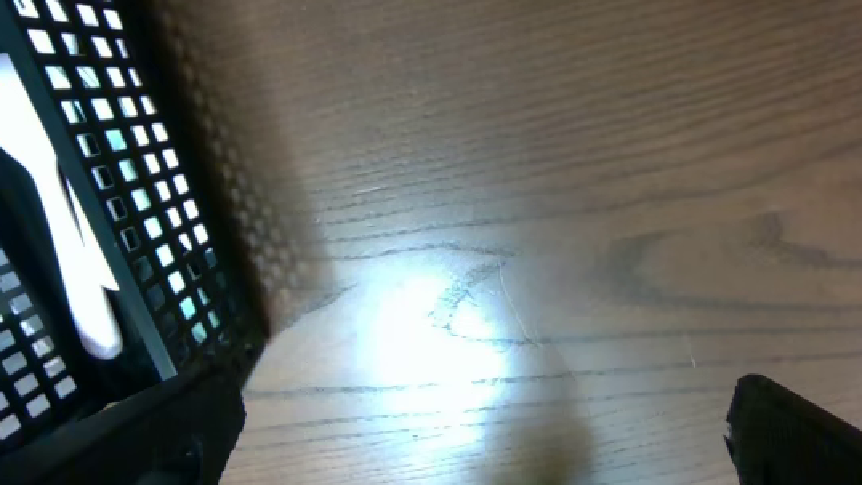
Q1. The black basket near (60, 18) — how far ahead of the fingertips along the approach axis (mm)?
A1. 126

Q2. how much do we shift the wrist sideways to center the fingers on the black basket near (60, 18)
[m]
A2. 0.153 to the left

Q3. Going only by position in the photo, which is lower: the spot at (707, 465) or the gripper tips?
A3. the spot at (707, 465)

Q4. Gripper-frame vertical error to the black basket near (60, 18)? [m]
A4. 0.060 up

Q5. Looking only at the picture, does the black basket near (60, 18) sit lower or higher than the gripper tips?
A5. higher

